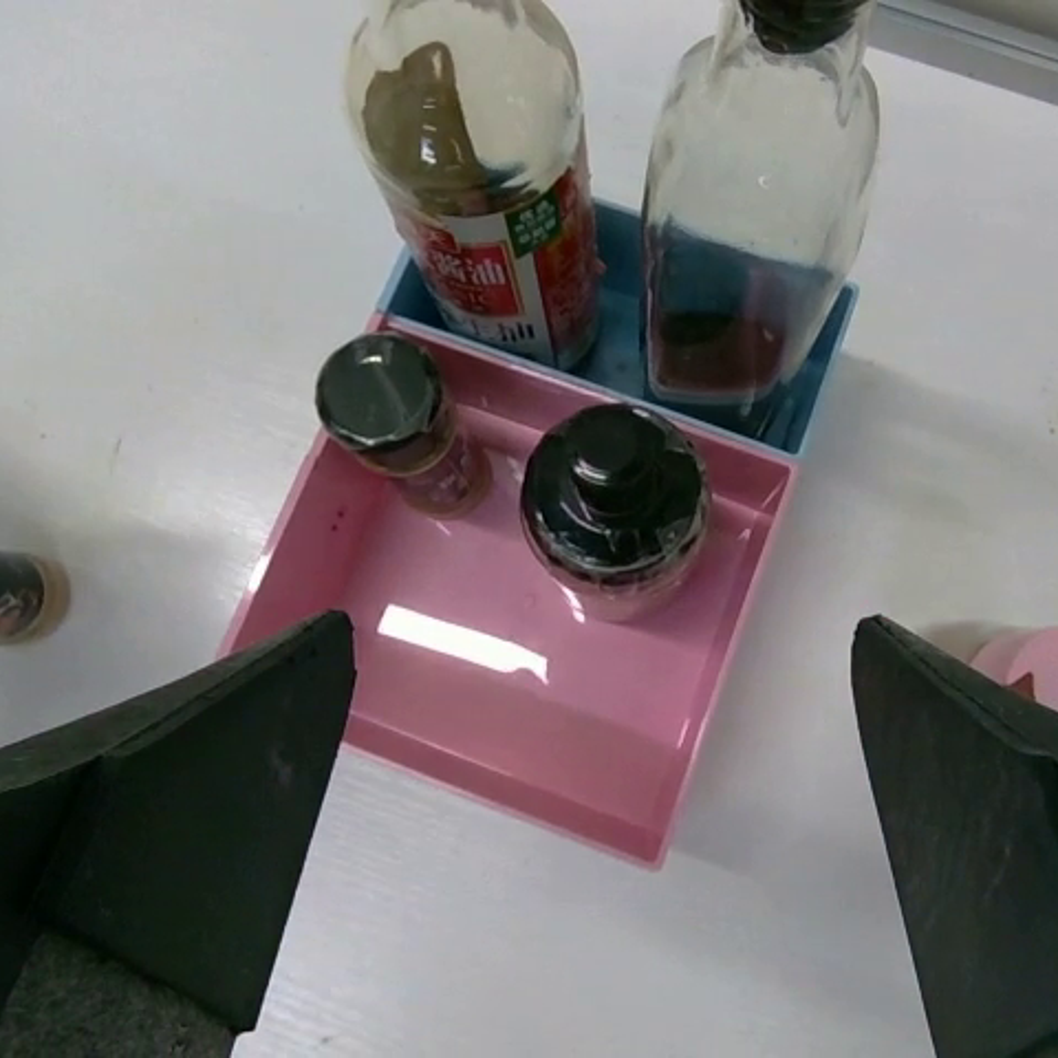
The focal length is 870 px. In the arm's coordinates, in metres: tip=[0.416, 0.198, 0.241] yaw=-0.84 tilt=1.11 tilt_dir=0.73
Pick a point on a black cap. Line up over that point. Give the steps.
Black cap: at (380, 386)
Where the gripper would land: (622, 690)
Error right in the image ≈ -0.076 m
Error up in the image ≈ 0.091 m
Image right, in the arm's axes = (cos(yaw), sin(yaw)) = (cos(-0.84), sin(-0.84)) = (0.667, -0.745)
Image up, in the arm's axes = (-sin(yaw), cos(yaw)) = (0.745, 0.667)
Move = error right × image right + error up × image up = -0.076 × (0.667, -0.745) + 0.091 × (0.745, 0.667) = (0.017, 0.117) m
New position = tip + move = (0.416, 0.198) + (0.017, 0.117) = (0.433, 0.315) m
Distance to move = √(0.017² + 0.117²) = 0.118 m
Already lined up (within 0.02 m)? 0.118 ≥ 0.02, so no
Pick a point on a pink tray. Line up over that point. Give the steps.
Pink tray: at (565, 717)
Where the gripper would land: (622, 690)
Error right in the image ≈ -0.023 m
Error up in the image ≈ -0.011 m
Image right, in the arm's axes = (cos(yaw), sin(yaw)) = (cos(-0.84), sin(-0.84)) = (0.667, -0.745)
Image up, in the arm's axes = (-sin(yaw), cos(yaw)) = (0.745, 0.667)
Move = error right × image right + error up × image up = -0.023 × (0.667, -0.745) + (-0.011) × (0.745, 0.667) = (-0.024, 0.010) m
New position = tip + move = (0.416, 0.198) + (-0.024, 0.010) = (0.392, 0.208) m
Distance to move = √((-0.024)² + 0.010²) = 0.026 m
Already lined up (within 0.02 m)? 0.026 ≥ 0.02, so no
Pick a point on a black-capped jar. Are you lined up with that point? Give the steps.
Black-capped jar: at (616, 494)
Where the gripper would land: (622, 690)
Error right in the image ≈ 0.001 m
Error up in the image ≈ 0.047 m
Image right, in the arm's axes = (cos(yaw), sin(yaw)) = (cos(-0.84), sin(-0.84)) = (0.667, -0.745)
Image up, in the arm's axes = (-sin(yaw), cos(yaw)) = (0.745, 0.667)
Move = error right × image right + error up × image up = 0.001 × (0.667, -0.745) + 0.047 × (0.745, 0.667) = (0.036, 0.031) m
New position = tip + move = (0.416, 0.198) + (0.036, 0.031) = (0.452, 0.229) m
Distance to move = √(0.036² + 0.031²) = 0.048 m
Lined up (within 0.02 m)? 0.048 ≥ 0.02, so no
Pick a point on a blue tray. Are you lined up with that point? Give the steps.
Blue tray: at (616, 364)
Where the gripper would land: (622, 690)
Error right in the image ≈ -0.003 m
Error up in the image ≈ 0.145 m
Image right, in the arm's axes = (cos(yaw), sin(yaw)) = (cos(-0.84), sin(-0.84)) = (0.667, -0.745)
Image up, in the arm's axes = (-sin(yaw), cos(yaw)) = (0.745, 0.667)
Move = error right × image right + error up × image up = -0.003 × (0.667, -0.745) + 0.145 × (0.745, 0.667) = (0.106, 0.099) m
New position = tip + move = (0.416, 0.198) + (0.106, 0.099) = (0.522, 0.297) m
Distance to move = √(0.106² + 0.099²) = 0.145 m
Lined up (within 0.02 m)? 0.145 ≥ 0.02, so no
